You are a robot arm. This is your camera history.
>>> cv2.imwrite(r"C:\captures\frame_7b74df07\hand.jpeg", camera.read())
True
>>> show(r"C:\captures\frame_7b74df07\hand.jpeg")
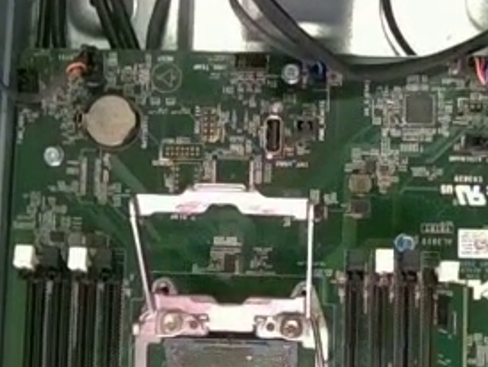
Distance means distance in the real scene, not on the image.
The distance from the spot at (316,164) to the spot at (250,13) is 72mm.
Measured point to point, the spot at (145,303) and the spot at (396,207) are 105mm apart.
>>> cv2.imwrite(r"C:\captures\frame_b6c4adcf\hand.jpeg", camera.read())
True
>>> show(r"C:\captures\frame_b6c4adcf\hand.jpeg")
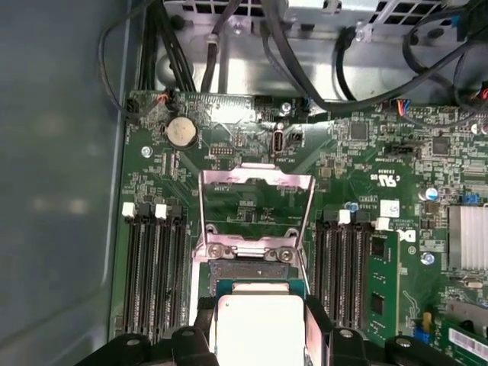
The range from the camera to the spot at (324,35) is 230mm.
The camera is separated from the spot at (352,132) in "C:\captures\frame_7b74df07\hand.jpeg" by 281mm.
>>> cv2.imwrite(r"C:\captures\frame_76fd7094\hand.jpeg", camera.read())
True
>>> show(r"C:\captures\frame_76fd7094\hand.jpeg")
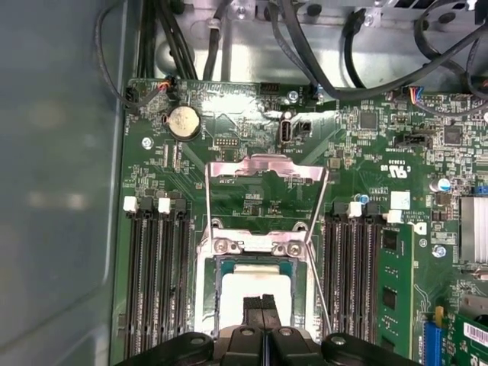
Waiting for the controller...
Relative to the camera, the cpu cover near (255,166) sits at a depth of 197mm.
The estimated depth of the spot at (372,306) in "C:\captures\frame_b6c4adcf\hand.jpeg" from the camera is 187mm.
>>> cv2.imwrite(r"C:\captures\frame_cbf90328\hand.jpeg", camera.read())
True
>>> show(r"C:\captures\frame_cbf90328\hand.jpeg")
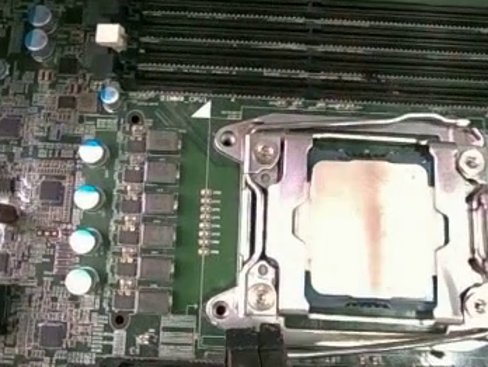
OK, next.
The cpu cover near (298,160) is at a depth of 184mm.
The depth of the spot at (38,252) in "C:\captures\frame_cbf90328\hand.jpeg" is 181mm.
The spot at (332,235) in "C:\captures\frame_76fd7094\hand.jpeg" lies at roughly 194mm from the camera.
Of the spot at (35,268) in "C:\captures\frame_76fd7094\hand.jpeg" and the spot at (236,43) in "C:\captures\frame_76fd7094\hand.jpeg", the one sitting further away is the spot at (236,43) in "C:\captures\frame_76fd7094\hand.jpeg".
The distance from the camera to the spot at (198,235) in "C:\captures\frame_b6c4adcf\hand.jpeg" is 202mm.
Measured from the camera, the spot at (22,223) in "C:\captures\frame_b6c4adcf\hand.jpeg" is 117mm away.
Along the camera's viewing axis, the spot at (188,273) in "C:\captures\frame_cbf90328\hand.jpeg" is 183mm out.
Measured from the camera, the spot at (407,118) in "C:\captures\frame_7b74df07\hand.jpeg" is 279mm away.
